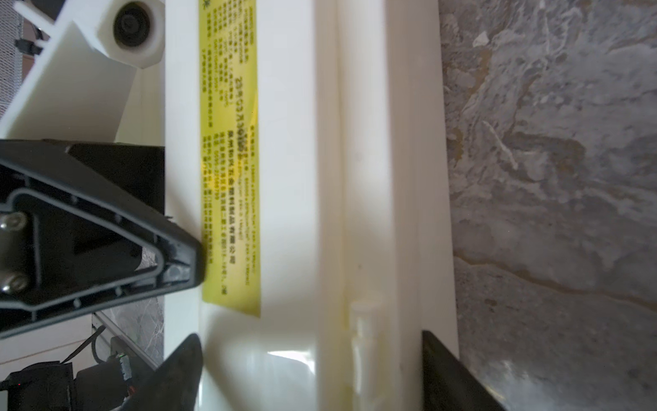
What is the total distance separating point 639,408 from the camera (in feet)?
0.337

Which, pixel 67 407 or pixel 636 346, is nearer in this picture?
pixel 636 346

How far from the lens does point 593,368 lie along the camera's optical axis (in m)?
0.109

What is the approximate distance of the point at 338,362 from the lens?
0.075m

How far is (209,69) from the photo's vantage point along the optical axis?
0.302 feet

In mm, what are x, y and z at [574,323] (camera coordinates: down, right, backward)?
(40, 89, -111)

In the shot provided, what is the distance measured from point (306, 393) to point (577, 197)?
11.3cm

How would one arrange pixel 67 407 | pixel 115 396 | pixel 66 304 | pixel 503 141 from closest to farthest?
pixel 66 304
pixel 503 141
pixel 67 407
pixel 115 396

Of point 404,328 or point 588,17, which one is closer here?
point 404,328

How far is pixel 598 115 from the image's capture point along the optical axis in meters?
0.103

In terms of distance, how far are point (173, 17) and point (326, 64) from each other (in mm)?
75

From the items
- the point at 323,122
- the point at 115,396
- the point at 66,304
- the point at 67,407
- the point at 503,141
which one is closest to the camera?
the point at 323,122

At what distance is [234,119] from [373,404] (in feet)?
0.273

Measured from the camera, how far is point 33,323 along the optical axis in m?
0.095

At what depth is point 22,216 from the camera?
0.094 meters

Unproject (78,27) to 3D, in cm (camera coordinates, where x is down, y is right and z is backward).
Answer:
(-7.1, -10.6, -11.0)

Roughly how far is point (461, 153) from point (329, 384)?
106 mm

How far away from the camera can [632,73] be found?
0.098 metres

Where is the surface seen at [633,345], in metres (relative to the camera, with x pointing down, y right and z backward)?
(0.042, 0.100, -0.102)

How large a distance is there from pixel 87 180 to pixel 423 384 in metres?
0.130

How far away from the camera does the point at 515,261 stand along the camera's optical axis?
121 mm

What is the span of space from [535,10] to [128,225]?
0.571 ft

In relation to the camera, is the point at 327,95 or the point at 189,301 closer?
the point at 327,95
